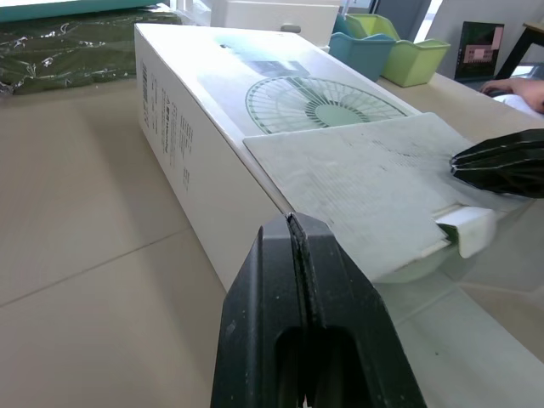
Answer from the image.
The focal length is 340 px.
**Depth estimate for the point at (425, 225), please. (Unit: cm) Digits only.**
14.3

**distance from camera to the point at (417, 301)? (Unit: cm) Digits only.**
21.7

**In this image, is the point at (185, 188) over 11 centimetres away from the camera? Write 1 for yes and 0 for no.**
1

